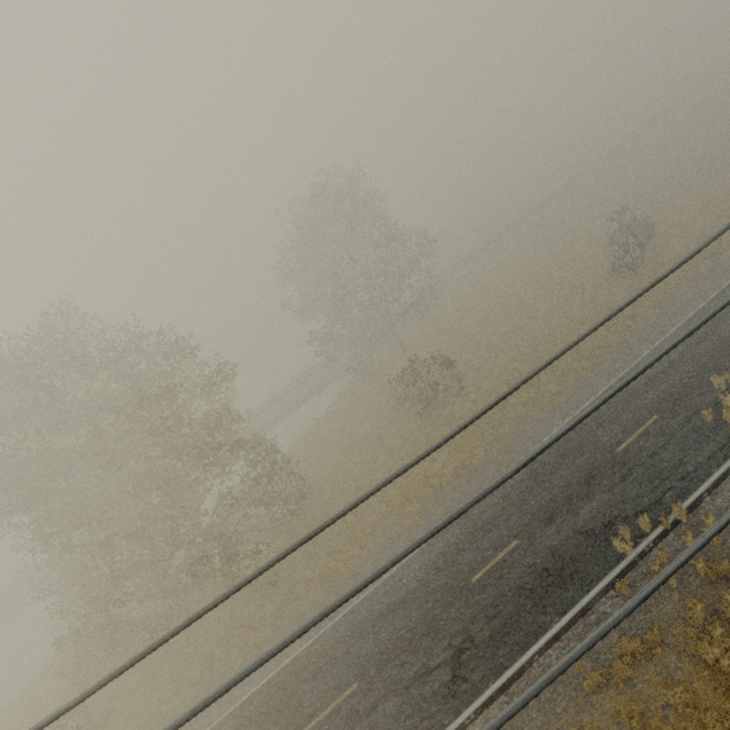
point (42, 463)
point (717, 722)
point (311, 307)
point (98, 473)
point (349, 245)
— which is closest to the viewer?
point (717, 722)

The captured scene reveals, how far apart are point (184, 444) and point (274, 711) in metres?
10.8

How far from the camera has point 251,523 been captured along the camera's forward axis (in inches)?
1003

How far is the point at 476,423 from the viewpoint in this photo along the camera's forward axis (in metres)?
26.2

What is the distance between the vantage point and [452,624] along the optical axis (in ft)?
53.1

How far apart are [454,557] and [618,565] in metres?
6.23

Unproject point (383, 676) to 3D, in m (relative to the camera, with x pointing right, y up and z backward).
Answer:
(0.63, -10.34, -16.05)

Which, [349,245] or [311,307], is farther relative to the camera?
[311,307]

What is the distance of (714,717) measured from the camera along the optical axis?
10.0 metres

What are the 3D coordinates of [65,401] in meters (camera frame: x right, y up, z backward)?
(-11.39, -1.54, -21.15)

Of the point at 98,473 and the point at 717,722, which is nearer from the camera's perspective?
the point at 717,722

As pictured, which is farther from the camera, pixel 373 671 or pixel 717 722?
pixel 373 671

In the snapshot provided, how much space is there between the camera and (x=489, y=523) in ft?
63.2

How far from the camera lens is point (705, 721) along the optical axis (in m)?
10.0

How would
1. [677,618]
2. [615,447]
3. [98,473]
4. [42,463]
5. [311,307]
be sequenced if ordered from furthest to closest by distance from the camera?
[311,307]
[98,473]
[42,463]
[615,447]
[677,618]

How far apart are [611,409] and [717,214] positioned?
17.6 meters

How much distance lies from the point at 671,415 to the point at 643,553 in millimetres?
6358
